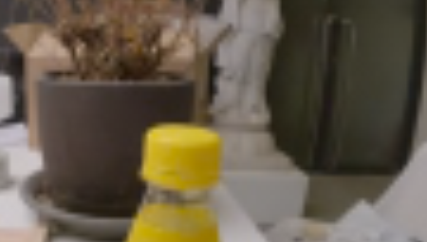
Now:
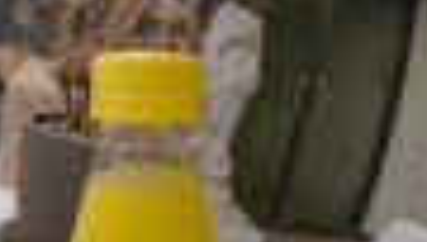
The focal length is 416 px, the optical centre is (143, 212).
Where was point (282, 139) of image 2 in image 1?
[317, 81]
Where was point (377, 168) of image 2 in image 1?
[416, 101]
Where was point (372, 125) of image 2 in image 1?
[404, 58]
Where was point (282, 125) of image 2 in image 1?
[315, 67]
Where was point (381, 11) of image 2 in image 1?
out of view
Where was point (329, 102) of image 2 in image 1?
[358, 39]
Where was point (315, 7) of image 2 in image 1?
out of view
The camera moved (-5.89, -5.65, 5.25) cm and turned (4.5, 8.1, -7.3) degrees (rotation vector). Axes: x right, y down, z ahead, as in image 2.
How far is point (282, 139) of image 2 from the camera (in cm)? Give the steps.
In image 1: (317, 81)
Lens distortion: too large to triangulate
Depth by eye ≈ 316.0 cm
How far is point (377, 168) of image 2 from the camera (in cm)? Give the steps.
In image 1: (416, 101)
Lens distortion: too large to triangulate
Depth by eye ≈ 352.4 cm
